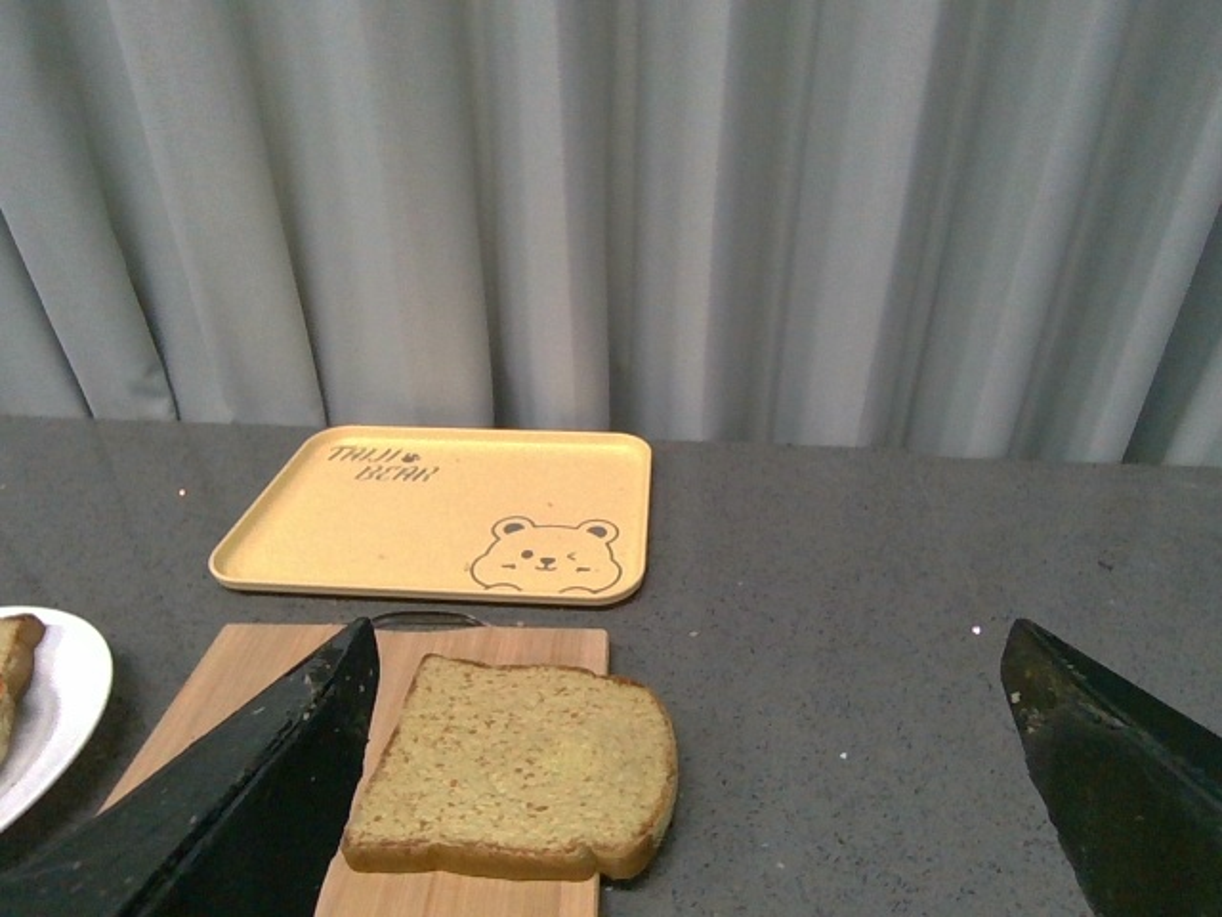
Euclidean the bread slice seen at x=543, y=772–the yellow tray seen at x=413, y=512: 12 inches
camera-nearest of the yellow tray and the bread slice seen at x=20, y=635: the bread slice
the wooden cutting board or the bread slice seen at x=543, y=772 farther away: the wooden cutting board
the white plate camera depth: 16 inches
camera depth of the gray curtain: 25 inches
